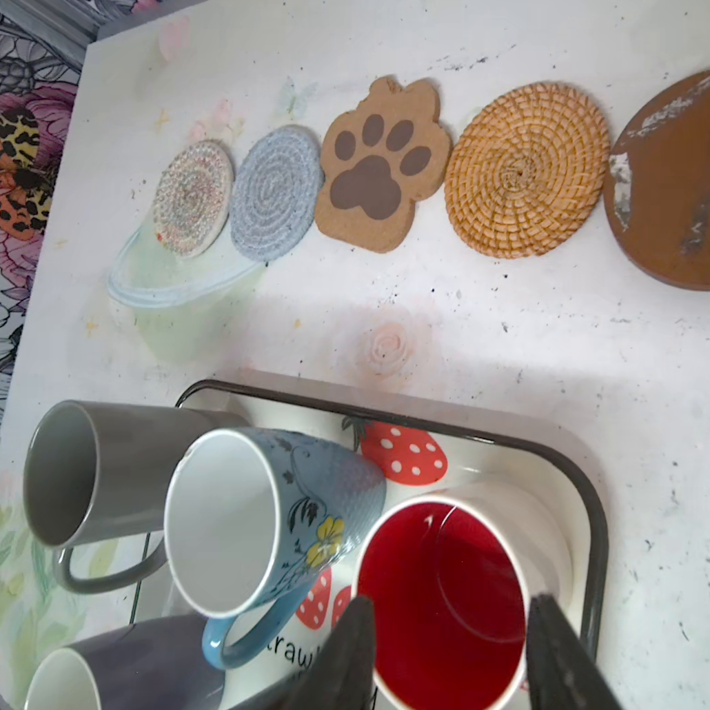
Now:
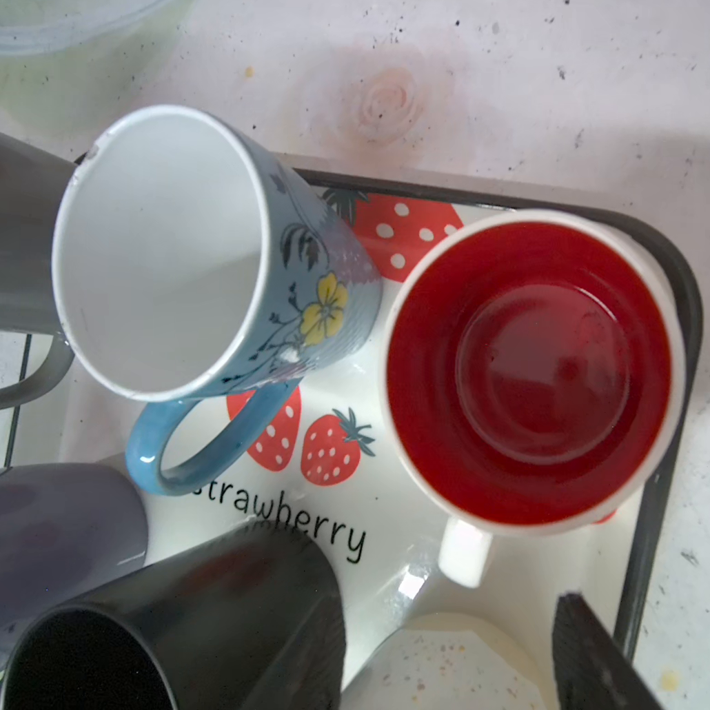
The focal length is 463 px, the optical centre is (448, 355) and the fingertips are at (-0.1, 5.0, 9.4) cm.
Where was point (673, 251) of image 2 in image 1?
[583, 476]
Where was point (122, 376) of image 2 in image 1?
[200, 599]
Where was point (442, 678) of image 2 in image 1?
out of view
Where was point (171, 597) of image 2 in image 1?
out of view
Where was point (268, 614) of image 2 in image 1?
out of view
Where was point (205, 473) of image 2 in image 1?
[256, 646]
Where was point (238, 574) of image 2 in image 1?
out of view
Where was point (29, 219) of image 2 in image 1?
[149, 465]
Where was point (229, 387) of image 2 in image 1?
[260, 605]
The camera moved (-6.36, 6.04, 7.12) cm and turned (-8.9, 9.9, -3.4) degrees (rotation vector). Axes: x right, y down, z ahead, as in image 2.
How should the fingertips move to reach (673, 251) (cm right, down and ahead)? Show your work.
Same point in image 1: (583, 476)
Lens distortion: small
Corrected for the turn = (583, 476) rotated by (8.9, -9.9, 3.4) degrees = (492, 404)
Parallax in x = 492 - 673 = -181 px
Pixels from centre = 492 - 448 = 44 px
Depth = (focal length × move right - pixels from centre × move ahead) / parallax = (463 × (-6.36) - 44 × 7.12) / (-181) = (-2944.68 - 313.28) / (-181) = -3257.96 / (-181) = 18.0 cm
Right of the camera ≈ 8.8 cm
Down from the camera ≈ -3.8 cm
From the fingertips = (right, down, depth) - fingertips = (8.8, -3.8, 18.0) - (-0.1, 5.0, 9.4) = (8.9, -8.8, 8.6) cm
Between the fingers? no
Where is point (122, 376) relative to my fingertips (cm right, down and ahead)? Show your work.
Same point in image 1: (200, 599)
Lens distortion: small, but non-square pixels can throw off triangulation
Depth by eye ≈ 14.3 cm
Right of the camera = (x - centre x) × depth / focal length = (122 - 448) × 14.3 / 463 = -10.1 cm
Down from the camera = (y - centre y) × depth / focal length = (376 - 355) × 14.3 / 463 = 0.6 cm
From the fingertips = (right, down, depth) - fingertips = (-10.1, 0.6, 14.3) - (-0.1, 5.0, 9.4) = (-10.0, -4.4, 4.9) cm
Between the fingers? no
